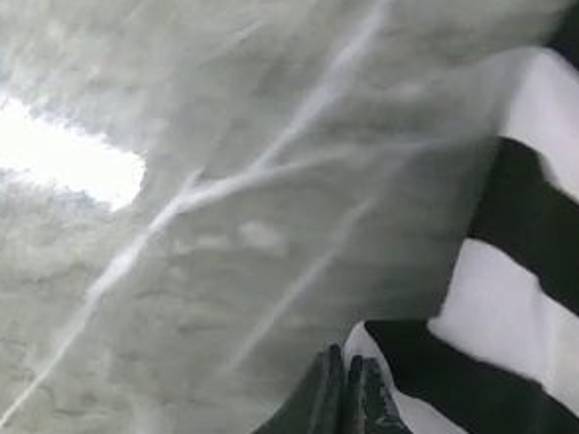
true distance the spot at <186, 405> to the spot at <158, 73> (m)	0.068
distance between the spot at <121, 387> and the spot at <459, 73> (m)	0.093
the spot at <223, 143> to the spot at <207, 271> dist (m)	0.026
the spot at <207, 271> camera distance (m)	0.155
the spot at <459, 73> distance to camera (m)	0.145
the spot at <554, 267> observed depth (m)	0.156
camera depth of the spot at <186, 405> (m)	0.164
